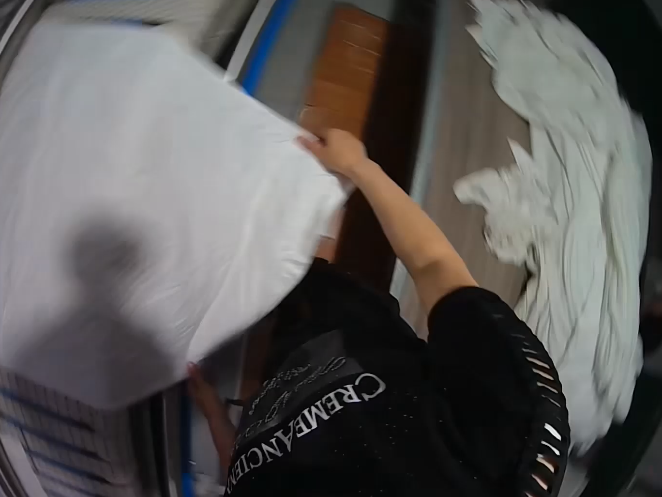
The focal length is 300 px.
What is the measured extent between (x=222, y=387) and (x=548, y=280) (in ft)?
3.52

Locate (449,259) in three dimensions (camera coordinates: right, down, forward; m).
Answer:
(0.151, 0.013, 0.359)

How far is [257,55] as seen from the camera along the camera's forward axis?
1.830 feet

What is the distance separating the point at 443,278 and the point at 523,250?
0.76 m

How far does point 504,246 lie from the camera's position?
0.86 m

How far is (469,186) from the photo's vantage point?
847mm

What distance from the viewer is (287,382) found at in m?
0.32

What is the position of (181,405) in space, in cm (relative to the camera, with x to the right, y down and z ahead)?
(-34.9, 35.9, 55.9)

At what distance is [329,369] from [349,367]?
20 mm

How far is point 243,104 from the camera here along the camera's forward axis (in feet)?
1.40

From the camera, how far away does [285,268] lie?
1.730 ft

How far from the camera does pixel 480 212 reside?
33.93 inches

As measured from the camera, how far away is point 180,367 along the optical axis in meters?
0.48

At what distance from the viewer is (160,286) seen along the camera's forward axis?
384 millimetres

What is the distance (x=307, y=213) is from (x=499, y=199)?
68.6 centimetres

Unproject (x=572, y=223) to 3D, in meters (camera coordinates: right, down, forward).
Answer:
(0.882, -0.103, 0.824)

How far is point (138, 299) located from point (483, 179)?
94.8cm
